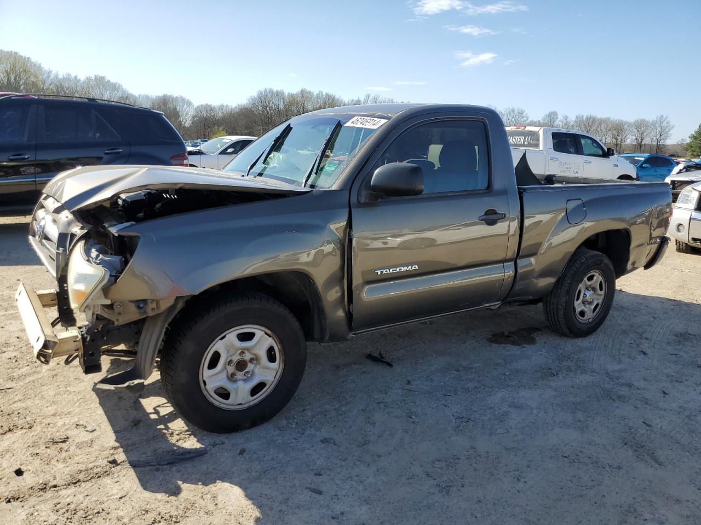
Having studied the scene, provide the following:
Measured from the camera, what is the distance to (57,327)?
172 inches

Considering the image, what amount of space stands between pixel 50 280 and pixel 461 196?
4.60 meters

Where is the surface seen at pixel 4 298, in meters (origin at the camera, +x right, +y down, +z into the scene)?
(-3.40, 0.35, 5.30)

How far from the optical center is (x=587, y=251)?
477 centimetres

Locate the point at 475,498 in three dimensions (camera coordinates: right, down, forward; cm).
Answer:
(64, 121, 276)

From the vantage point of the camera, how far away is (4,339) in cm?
432

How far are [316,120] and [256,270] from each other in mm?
1636

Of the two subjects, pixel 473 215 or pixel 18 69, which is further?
pixel 18 69

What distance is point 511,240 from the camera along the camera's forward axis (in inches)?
161

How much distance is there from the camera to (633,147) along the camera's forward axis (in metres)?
69.8

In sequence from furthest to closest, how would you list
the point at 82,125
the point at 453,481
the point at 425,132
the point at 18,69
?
the point at 18,69, the point at 82,125, the point at 425,132, the point at 453,481

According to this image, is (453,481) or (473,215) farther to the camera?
(473,215)

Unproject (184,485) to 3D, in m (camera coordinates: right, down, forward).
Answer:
(-0.85, 1.14, 2.76)

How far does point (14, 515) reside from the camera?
248 centimetres

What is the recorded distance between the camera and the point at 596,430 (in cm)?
343

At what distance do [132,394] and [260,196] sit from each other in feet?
5.34

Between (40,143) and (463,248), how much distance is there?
685 cm

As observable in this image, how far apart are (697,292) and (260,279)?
19.1ft

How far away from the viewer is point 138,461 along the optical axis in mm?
2928

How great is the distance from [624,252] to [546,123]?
6323 centimetres

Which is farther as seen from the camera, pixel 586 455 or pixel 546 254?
pixel 546 254

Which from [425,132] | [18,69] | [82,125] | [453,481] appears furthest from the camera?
[18,69]

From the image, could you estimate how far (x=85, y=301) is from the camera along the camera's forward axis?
2725 mm
